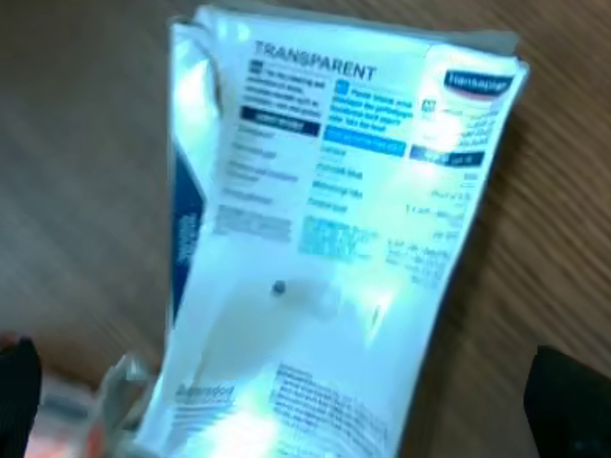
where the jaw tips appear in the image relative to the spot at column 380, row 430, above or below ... above
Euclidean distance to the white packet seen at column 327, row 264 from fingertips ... 2.6cm
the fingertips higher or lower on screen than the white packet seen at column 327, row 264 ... lower
